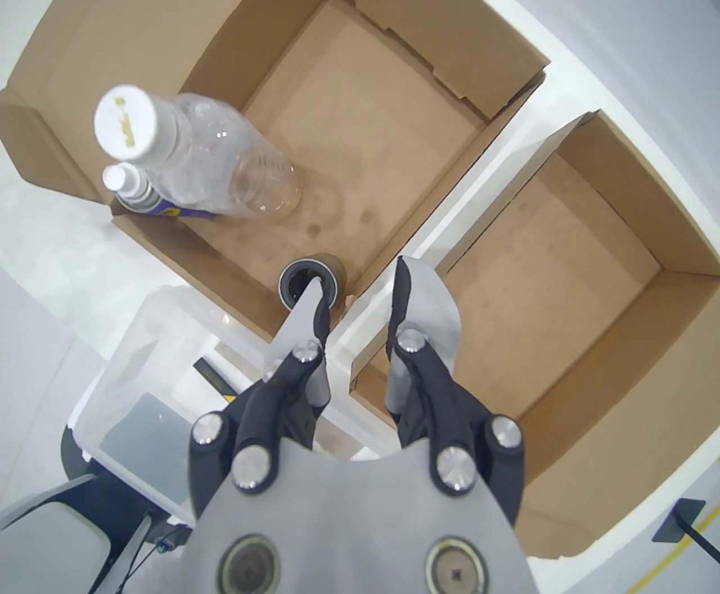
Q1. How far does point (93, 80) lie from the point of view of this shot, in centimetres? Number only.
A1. 22.4

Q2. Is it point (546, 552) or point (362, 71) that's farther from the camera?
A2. point (546, 552)

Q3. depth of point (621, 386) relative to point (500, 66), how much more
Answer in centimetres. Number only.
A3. 4.3

